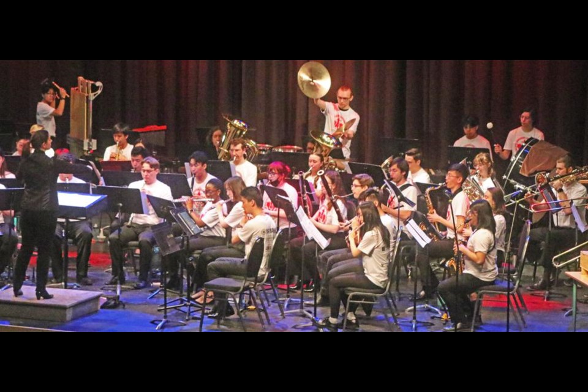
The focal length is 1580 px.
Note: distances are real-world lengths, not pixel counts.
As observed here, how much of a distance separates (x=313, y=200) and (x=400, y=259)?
1676mm

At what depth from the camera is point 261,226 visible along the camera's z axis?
1497 cm

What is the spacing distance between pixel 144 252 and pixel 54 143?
10572mm

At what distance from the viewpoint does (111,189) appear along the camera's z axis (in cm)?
1662

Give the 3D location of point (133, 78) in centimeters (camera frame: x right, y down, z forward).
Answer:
(-309, -226, 3037)

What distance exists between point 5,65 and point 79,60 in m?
1.85

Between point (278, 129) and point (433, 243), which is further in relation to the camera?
point (278, 129)

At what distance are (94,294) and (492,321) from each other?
3.94 m

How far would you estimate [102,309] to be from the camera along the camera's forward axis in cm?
1611

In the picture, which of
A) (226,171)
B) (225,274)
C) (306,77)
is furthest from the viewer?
(306,77)

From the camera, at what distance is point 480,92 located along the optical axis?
76.7 feet

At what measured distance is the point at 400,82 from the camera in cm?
2484

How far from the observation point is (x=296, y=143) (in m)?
27.0

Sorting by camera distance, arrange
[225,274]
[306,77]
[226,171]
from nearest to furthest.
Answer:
[225,274], [226,171], [306,77]

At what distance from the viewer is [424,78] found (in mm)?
24156

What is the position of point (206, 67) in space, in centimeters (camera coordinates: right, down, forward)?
(-159, -234, 2872)

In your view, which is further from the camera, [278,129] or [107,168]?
[278,129]

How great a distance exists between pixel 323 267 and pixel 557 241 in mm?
3130

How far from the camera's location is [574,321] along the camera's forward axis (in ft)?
46.6

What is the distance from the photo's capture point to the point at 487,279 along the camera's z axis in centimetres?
1429

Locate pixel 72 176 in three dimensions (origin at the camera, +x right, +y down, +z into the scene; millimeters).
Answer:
(-2693, -235, 19203)

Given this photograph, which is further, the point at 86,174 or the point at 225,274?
the point at 86,174

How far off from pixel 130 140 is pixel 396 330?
31.5 feet
